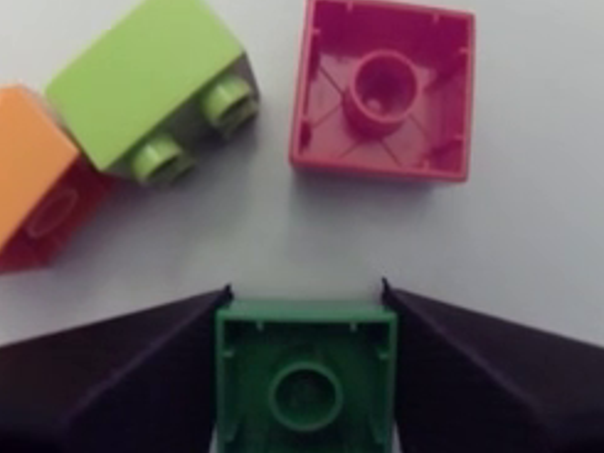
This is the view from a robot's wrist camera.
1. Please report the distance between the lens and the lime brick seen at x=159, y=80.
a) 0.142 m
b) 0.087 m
b)
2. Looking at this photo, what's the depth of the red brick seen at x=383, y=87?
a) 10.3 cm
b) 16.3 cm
a)
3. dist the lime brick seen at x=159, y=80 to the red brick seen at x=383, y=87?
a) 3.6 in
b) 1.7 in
b)
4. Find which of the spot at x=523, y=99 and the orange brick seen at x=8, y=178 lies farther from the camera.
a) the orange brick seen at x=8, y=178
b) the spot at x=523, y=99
b)
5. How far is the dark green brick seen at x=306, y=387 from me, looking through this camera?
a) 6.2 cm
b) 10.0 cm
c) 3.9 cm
b)
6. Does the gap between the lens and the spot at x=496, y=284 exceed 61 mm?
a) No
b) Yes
b)
